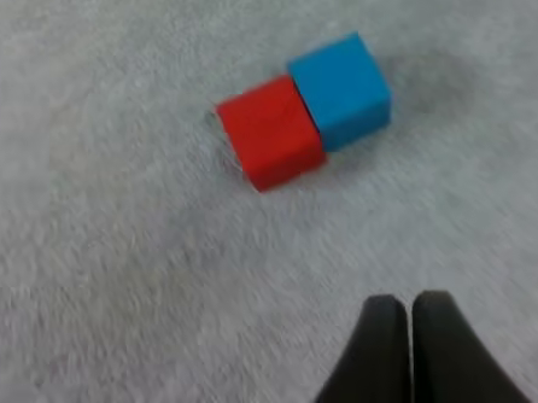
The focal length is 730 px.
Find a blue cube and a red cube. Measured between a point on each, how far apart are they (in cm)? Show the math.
Blue cube: at (343, 88), depth: about 35.4 cm
Red cube: at (268, 124), depth: about 35.0 cm
Gap in the image plane: about 4.0 cm
Depth gap = 35.4 - 35.0 = 0.4 cm
Distance = sqrt(gap in the image plane^2 + depth gap^2) = sqrt(4.0^2 + 0.4^2) = 4.0 cm
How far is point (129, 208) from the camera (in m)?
0.38
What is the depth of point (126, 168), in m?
0.39
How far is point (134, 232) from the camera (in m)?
0.38
